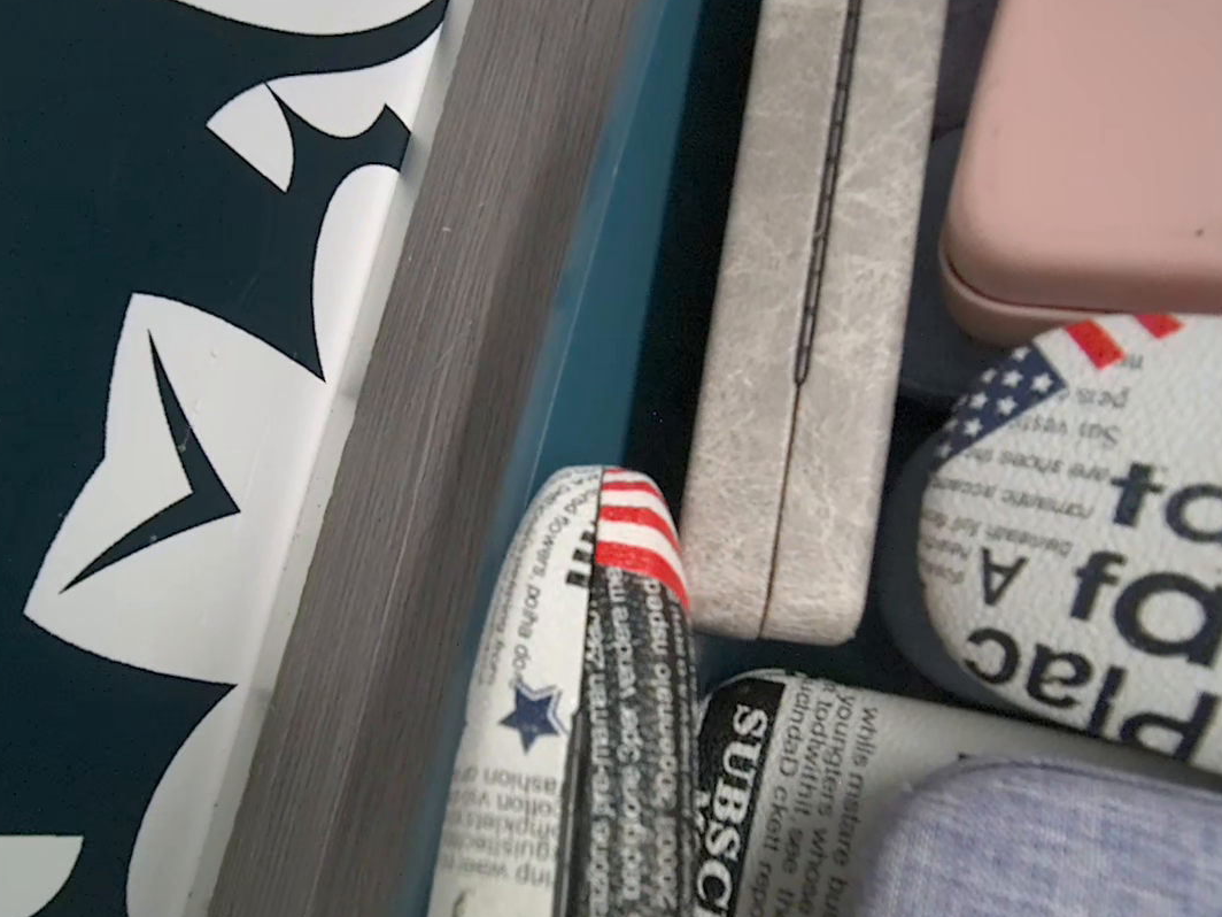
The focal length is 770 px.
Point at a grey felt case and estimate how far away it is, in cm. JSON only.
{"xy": [827, 191], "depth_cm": 13.6}
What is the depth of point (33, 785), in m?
0.24
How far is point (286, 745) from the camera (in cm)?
27.0
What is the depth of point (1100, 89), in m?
0.12
